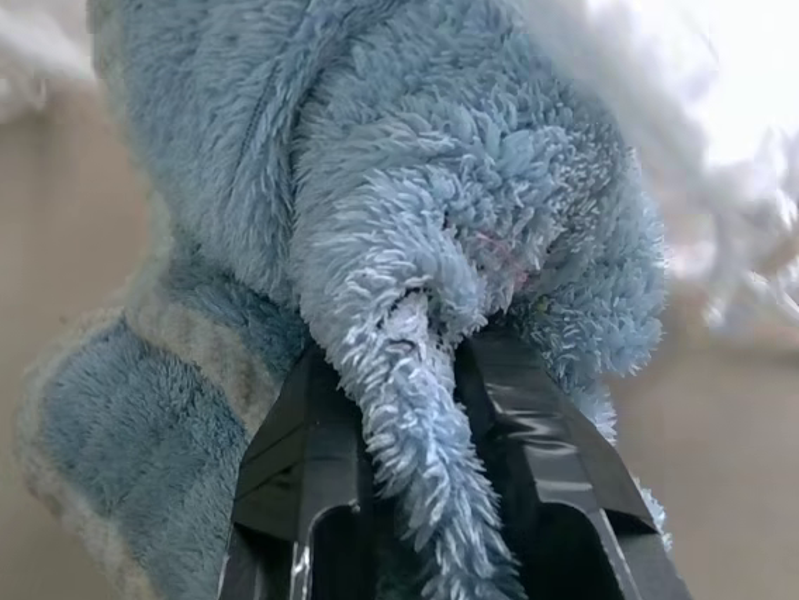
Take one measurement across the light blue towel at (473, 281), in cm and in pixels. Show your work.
Physical span ≈ 9.2 cm
Edges: (137, 281), (663, 281)
Apparent span = 663 - 137 = 526 px
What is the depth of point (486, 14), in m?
0.073
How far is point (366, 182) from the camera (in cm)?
6.8
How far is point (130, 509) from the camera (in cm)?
9.8
